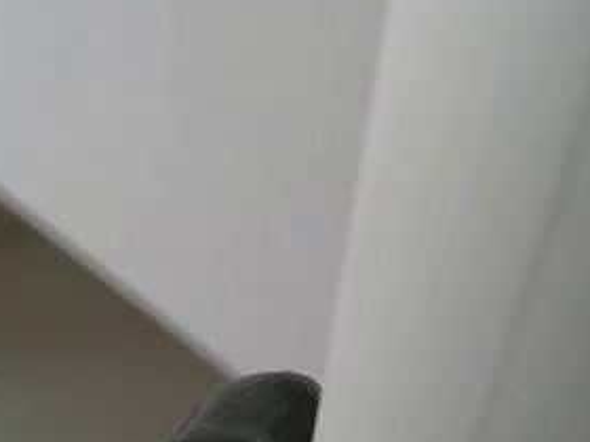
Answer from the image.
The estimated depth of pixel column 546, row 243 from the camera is 4.5 cm.
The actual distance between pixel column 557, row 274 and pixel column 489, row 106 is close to 1.0 cm.
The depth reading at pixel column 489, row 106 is 4.7 cm.
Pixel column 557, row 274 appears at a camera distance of 4.6 cm.
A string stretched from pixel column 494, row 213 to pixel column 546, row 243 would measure 0.3 cm.
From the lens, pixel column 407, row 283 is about 5.1 cm away.
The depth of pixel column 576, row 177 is 4.3 cm.
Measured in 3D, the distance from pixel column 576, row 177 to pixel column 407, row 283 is 1.2 cm.
